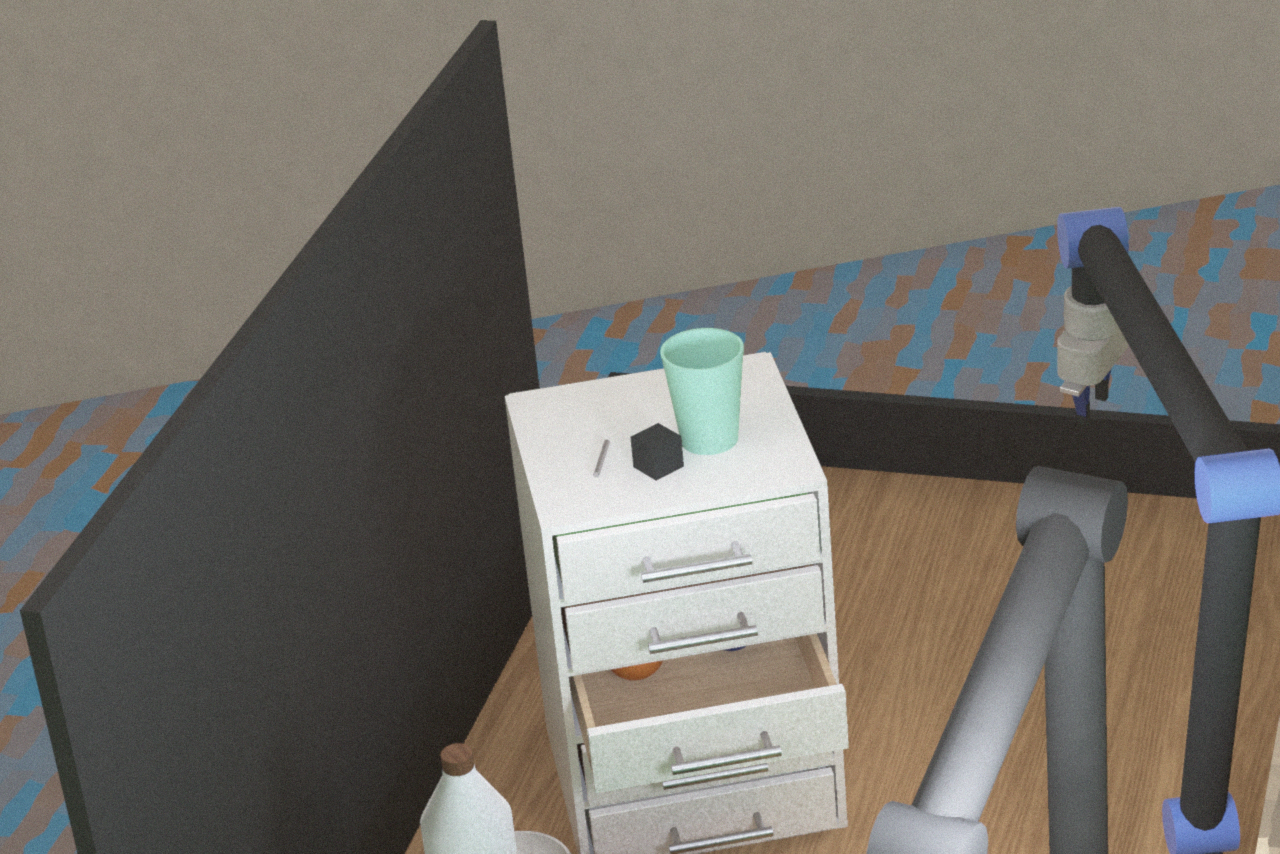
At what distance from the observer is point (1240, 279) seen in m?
5.851

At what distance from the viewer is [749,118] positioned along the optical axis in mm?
5831

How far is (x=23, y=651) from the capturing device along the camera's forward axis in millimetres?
5109

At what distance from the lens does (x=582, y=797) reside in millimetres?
3041

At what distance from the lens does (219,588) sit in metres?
2.902

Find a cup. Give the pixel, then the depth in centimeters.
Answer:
(705,387), 290.1 centimeters

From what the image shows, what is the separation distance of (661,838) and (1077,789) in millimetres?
601

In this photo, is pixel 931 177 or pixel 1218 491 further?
pixel 931 177

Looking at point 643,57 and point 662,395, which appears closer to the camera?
point 662,395

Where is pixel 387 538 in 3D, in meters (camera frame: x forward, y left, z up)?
(3.331, 0.285, -0.126)

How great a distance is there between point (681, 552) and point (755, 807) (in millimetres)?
337

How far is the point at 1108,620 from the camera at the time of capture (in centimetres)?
339.7

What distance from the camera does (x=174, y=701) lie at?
9.264ft

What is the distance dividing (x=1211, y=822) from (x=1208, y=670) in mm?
221

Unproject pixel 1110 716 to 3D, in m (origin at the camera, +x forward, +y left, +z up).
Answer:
(3.246, -0.517, -0.318)

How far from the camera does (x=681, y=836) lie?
121.10 inches

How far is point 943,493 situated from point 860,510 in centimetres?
10.7

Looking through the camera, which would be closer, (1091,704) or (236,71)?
(1091,704)
